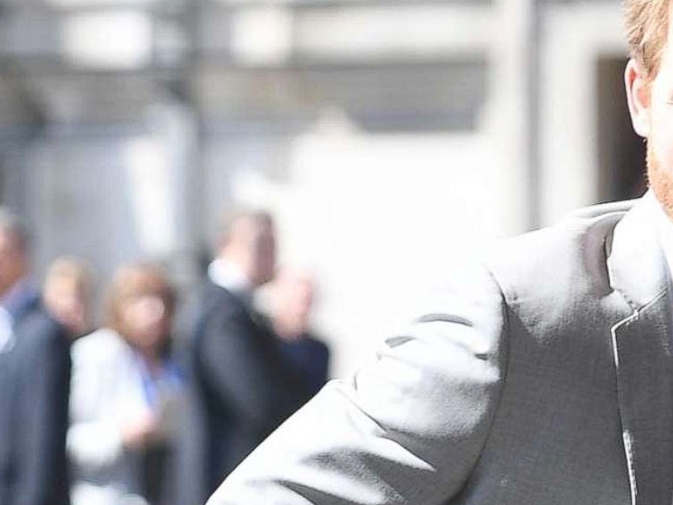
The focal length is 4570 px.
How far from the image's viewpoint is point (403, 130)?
2253 centimetres

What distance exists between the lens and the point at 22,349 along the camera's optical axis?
14723 mm

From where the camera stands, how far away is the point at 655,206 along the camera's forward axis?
195 inches

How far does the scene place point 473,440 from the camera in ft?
15.2

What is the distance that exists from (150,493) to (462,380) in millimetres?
11708

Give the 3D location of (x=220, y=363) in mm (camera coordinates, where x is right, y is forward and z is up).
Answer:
(-394, 15587, -379)

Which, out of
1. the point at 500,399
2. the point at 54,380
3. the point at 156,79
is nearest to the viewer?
the point at 500,399

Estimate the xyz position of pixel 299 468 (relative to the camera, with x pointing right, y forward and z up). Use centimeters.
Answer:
(-4, 475, -22)

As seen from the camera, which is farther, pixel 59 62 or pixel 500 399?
pixel 59 62

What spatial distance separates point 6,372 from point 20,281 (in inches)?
35.5

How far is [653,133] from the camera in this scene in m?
4.79

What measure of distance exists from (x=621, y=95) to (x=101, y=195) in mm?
2787

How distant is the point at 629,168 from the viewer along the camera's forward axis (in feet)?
73.6

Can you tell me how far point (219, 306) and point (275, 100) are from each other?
7.14 metres

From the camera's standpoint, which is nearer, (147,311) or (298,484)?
(298,484)

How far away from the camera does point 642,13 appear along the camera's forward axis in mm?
4844

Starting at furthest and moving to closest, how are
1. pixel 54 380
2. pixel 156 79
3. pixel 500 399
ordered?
pixel 156 79 > pixel 54 380 > pixel 500 399

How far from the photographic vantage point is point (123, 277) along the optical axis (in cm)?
1667

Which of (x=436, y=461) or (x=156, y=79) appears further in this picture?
(x=156, y=79)

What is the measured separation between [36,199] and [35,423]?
8.92 meters

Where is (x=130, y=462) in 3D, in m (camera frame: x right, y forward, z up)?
(-0.72, 16.06, -0.74)

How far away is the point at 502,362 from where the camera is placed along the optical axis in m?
4.64

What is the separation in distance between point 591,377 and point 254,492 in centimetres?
38
